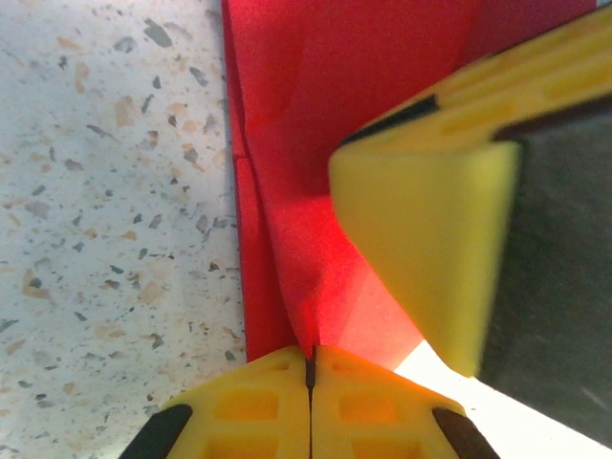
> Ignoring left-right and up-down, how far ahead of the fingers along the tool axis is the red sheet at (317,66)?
Around 1.6 cm to go.
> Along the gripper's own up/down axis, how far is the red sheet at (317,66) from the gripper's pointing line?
Moving 6.8 cm up aligns it.
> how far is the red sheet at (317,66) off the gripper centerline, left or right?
Should be 0.1 cm right.
